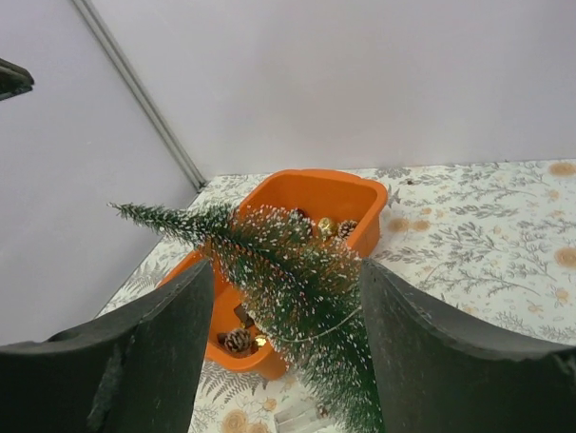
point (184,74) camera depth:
88.7 cm.
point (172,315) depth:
9.8 cm.
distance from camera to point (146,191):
102.1 cm.
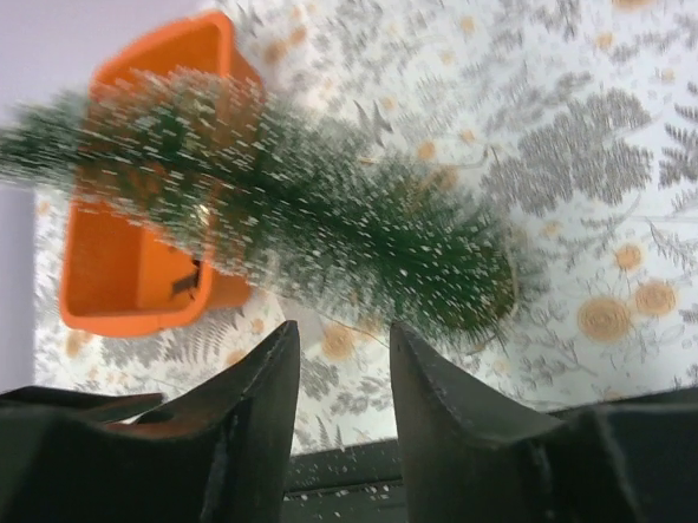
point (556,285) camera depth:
40.9 cm.
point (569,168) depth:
42.3 cm.
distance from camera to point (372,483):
45.8 cm.
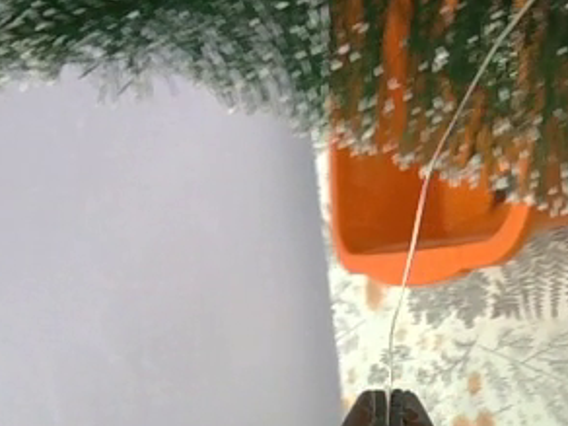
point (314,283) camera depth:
103.4 cm.
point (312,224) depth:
106.1 cm.
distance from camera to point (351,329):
88.3 cm.
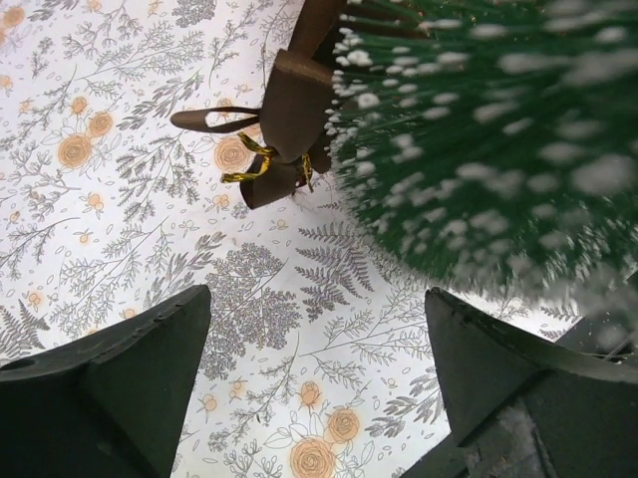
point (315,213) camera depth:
38.1 cm.
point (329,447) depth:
33.8 cm.
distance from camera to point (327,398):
34.6 cm.
